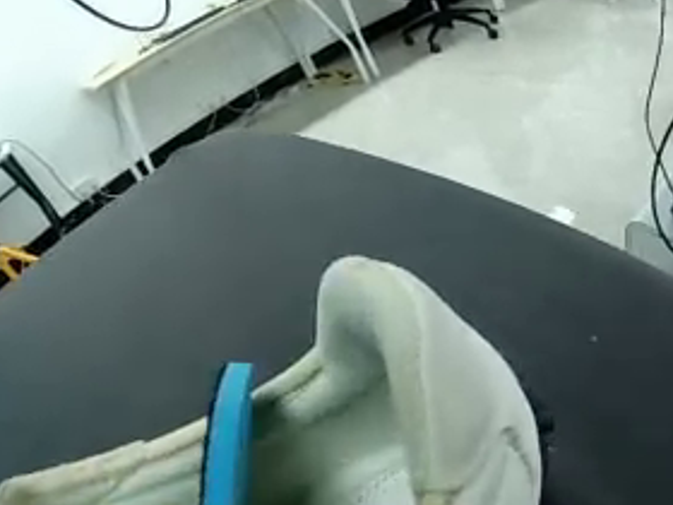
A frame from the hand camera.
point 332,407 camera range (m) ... 0.135
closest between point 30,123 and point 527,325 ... point 527,325
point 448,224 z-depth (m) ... 0.304
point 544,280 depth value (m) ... 0.243
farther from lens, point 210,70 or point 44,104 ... point 210,70
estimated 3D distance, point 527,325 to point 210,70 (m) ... 3.119
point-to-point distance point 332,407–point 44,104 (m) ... 2.977
